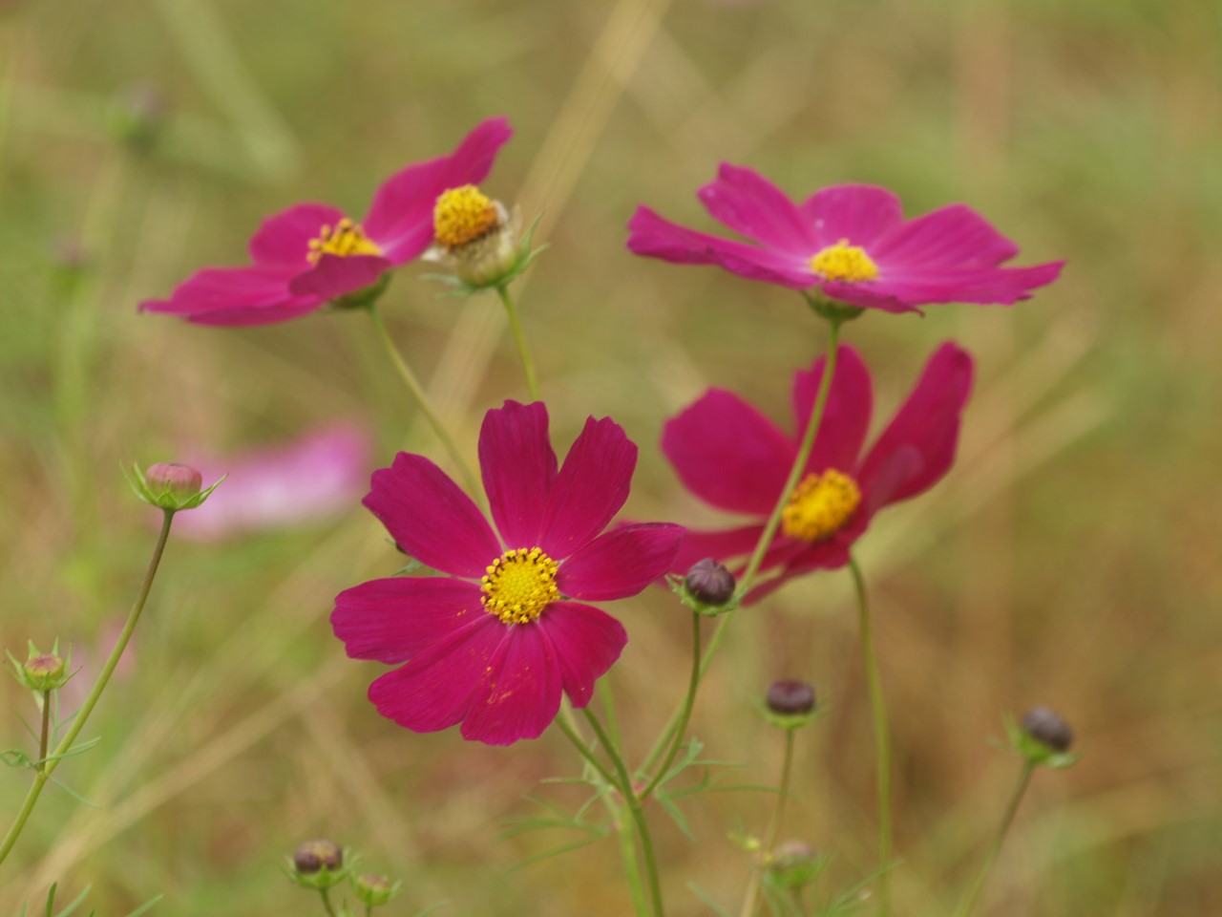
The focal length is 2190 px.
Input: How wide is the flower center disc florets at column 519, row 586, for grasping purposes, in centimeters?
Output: 1.4 cm
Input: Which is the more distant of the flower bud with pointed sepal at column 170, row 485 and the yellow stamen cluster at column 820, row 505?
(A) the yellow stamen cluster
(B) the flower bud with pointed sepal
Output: A
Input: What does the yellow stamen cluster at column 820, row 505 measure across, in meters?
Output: 0.017 m
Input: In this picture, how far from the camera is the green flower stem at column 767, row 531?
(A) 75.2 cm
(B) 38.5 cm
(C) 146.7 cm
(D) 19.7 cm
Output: B
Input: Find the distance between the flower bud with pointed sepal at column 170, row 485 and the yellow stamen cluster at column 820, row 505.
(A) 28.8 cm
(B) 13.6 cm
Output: B
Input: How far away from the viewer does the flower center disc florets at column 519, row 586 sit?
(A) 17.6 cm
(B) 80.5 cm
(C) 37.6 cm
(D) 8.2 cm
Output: C
